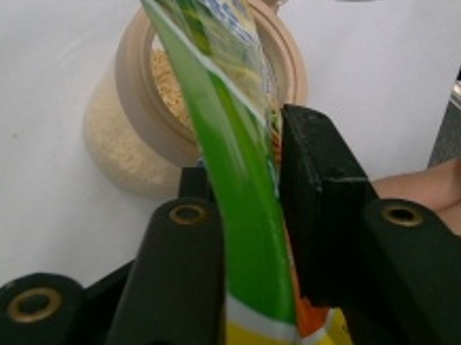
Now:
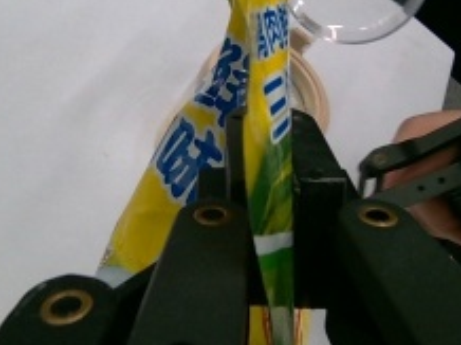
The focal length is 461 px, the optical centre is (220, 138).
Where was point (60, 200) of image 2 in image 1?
out of view
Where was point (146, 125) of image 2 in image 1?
[74, 93]
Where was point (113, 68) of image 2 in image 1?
[30, 13]
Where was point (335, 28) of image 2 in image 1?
out of view
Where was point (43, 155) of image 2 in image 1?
out of view
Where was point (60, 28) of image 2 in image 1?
out of view
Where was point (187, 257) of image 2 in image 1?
on the gripper
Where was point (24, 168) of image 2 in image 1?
out of view
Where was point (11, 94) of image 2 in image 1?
out of view
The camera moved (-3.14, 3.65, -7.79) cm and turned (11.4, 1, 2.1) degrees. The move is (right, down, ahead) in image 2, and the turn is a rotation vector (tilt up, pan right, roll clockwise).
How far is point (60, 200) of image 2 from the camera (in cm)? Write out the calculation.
Match in image 1: out of view, so can't triangulate
Depth ~ 27.6 cm
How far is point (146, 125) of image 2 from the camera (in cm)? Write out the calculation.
Match in image 1: (74, 93)
Lens distortion: small
With the camera's turn undone = (74, 93) rotated by (-11.4, -1, -2.1) degrees = (65, 191)
Shift in x = 65 - 146 = -81 px
Pixels from centre = 65 - 220 = -155 px
Depth = (focal length * move right - pixels from centre * move ahead) / shift = (461 * (-3.14) - (-155) * (-7.79)) / (-81) = (-1447.54 - 1207.45) / (-81) = -2654.99 / (-81) = 32.8 cm
